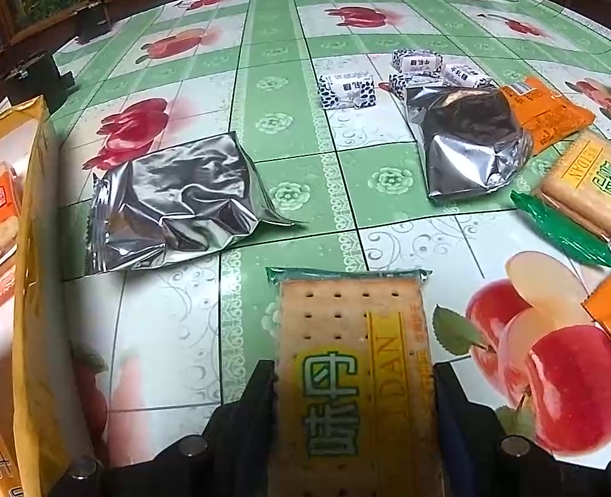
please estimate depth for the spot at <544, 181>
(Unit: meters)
I'd say 0.156 m.
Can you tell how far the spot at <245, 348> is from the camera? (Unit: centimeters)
Close to 13.5 cm.
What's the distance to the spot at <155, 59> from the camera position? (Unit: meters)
Approximately 0.336 m.
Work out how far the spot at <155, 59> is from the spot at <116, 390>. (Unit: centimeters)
They're about 33.0 cm apart.
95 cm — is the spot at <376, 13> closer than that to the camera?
Yes.
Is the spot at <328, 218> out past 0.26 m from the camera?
No.
